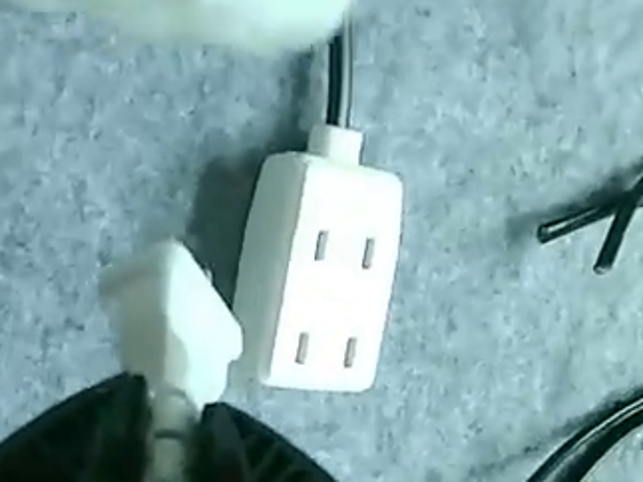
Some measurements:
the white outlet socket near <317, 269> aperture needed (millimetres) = 32
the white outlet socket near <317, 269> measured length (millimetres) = 51
